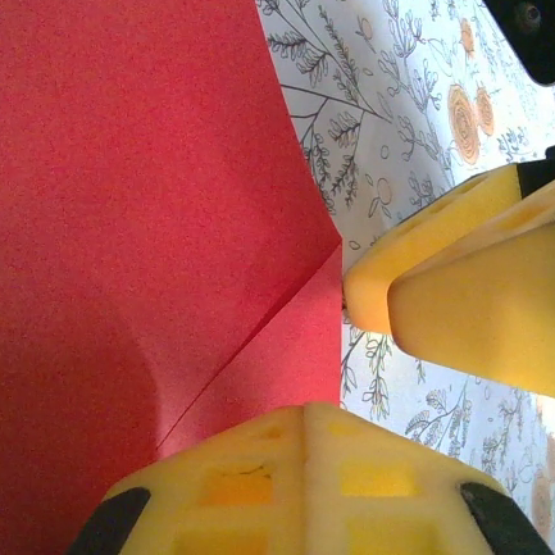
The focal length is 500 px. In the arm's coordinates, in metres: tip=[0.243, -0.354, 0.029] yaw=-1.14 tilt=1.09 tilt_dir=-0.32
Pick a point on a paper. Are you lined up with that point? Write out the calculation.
Paper: at (73, 196)
Spot straight below the gripper: (259, 427)
Offset right in the image ≈ -0.044 m
Offset up in the image ≈ 0.036 m
Image right, in the arm's axes = (cos(yaw), sin(yaw)) = (cos(-1.14), sin(-1.14)) = (0.418, -0.909)
Image up, in the arm's axes = (-sin(yaw), cos(yaw)) = (0.909, 0.418)
Move = offset right × image right + offset up × image up = -0.044 × (0.418, -0.909) + 0.036 × (0.909, 0.418) = (0.014, 0.055) m
Goal = tip + move = (0.243, -0.354) + (0.014, 0.055) = (0.257, -0.299) m
Length of the move = √(0.014² + 0.055²) = 0.057 m
Lined up (within 0.02 m)? 0.057 ≥ 0.02, so no
